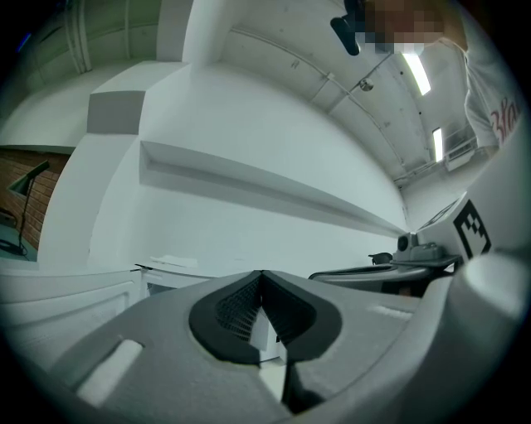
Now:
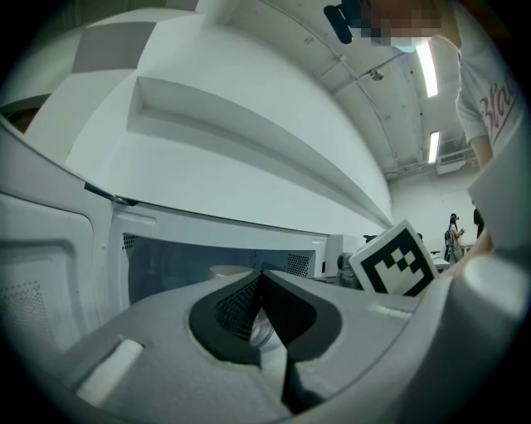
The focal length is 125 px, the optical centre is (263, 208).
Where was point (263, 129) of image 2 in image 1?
[253, 174]
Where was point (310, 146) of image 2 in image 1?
[299, 182]
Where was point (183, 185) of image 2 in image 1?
[190, 230]
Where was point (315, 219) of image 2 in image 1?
[313, 246]
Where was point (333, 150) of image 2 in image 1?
[326, 177]
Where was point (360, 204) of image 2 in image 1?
[368, 221]
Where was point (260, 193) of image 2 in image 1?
[254, 230]
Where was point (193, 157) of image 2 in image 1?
[196, 206]
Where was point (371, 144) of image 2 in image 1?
[376, 154]
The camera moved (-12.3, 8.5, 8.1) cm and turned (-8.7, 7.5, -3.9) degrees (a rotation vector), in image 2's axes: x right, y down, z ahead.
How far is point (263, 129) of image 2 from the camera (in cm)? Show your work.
Same point in image 1: (253, 174)
Lens distortion: too large to triangulate
Depth by eye ≈ 53.0 cm
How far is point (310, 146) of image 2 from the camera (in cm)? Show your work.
Same point in image 1: (299, 182)
Lens distortion: too large to triangulate
Depth by eye ≈ 60.9 cm
